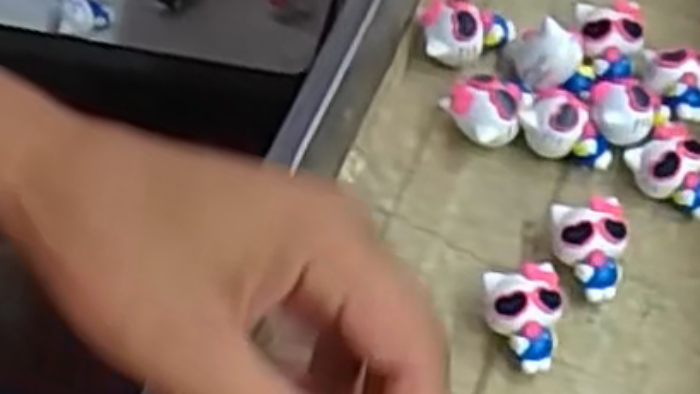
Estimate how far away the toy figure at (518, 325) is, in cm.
38.6
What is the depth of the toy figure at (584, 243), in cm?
39.9
